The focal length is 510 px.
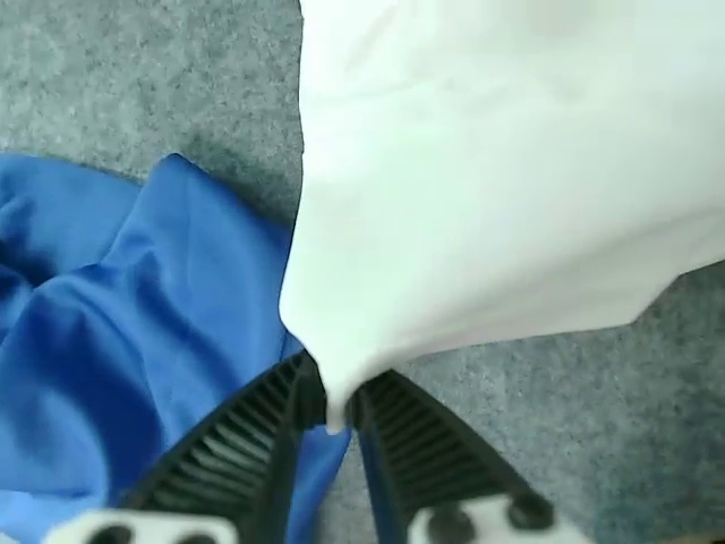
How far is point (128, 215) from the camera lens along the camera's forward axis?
0.628 feet

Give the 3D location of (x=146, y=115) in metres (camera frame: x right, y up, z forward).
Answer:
(-0.083, 0.062, 0.200)

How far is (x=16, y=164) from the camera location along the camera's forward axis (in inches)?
8.20

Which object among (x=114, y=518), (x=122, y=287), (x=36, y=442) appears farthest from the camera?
(x=122, y=287)

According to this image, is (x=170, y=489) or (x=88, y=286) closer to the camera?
(x=170, y=489)

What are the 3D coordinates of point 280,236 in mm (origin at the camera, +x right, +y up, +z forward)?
(-28, 13, 176)

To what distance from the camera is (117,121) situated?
0.666ft

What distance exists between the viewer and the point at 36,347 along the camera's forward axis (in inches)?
6.85

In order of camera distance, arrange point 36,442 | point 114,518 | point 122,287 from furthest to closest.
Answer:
point 122,287
point 36,442
point 114,518

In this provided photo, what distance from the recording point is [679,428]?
0.622 feet

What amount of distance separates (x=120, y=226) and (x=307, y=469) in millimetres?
119

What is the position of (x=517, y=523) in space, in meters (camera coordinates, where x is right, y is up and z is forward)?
(0.023, -0.036, 0.074)

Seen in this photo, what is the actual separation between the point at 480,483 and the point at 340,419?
0.153 ft

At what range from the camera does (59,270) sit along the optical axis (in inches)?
8.36

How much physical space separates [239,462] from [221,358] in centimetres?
9.3

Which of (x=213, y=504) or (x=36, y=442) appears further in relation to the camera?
(x=36, y=442)

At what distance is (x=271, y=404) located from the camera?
0.106 metres

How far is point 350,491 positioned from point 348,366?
119 mm

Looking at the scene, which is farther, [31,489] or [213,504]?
[31,489]

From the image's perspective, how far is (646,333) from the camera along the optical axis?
18.5 centimetres

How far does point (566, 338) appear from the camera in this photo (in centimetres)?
19.0

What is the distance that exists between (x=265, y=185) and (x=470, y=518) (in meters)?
0.151
